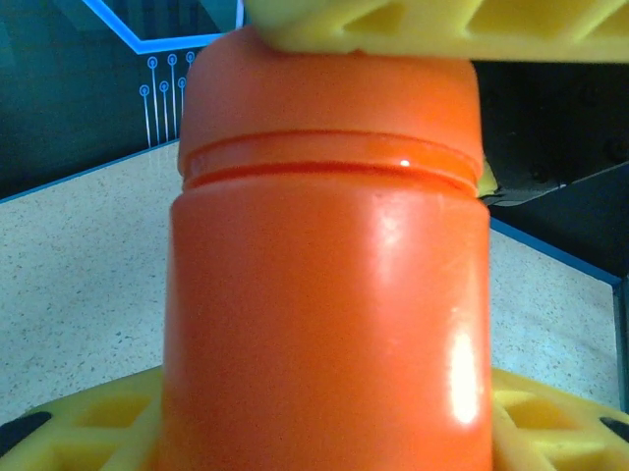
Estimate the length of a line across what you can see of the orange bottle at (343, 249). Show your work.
True span: about 4.6 cm
Endpoints: (171, 249), (487, 249)
Span in the image = 487 - 171 = 316 px
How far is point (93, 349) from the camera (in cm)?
34.0
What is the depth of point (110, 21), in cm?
49.4
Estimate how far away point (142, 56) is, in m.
0.553
